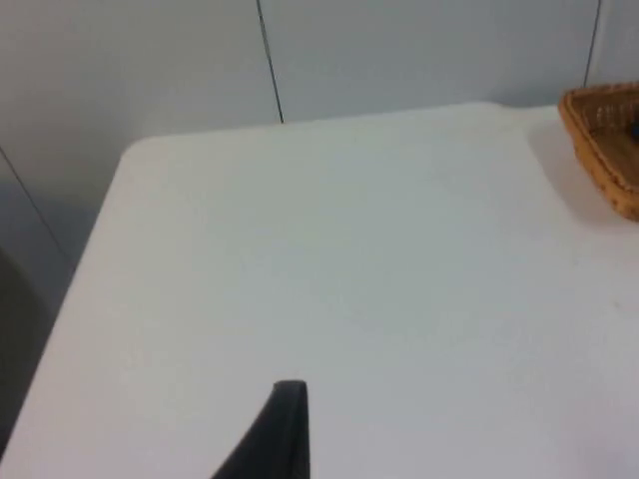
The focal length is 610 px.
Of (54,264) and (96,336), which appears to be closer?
(96,336)

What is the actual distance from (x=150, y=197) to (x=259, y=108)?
194 millimetres

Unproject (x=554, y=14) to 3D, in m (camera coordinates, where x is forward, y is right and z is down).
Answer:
(0.755, 0.282, -0.288)

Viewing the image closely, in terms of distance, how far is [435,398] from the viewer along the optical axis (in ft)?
1.575

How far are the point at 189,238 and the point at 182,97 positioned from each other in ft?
0.770

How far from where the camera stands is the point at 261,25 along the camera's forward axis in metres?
0.743

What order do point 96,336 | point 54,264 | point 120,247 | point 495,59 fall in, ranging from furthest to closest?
1. point 54,264
2. point 495,59
3. point 120,247
4. point 96,336

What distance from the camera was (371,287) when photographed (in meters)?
0.581

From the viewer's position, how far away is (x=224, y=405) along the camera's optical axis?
49.5 centimetres

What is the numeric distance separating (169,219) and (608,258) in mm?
461

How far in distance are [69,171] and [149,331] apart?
0.419 meters

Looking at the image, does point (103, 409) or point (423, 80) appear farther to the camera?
point (423, 80)

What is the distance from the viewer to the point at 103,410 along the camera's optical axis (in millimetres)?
503

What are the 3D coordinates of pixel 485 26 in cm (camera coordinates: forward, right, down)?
(75.9, 20.0, -27.5)

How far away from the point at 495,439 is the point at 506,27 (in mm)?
528

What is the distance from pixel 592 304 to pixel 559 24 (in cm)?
40.0

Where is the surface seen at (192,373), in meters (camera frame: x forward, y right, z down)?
(0.524, -0.112, 0.105)

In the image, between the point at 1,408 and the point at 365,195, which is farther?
the point at 1,408

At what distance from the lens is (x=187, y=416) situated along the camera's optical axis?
1.606ft

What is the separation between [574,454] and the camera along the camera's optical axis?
434mm

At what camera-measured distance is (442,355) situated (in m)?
0.512

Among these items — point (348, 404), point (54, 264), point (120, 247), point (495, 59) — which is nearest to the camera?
point (348, 404)

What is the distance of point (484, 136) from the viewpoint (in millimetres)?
759
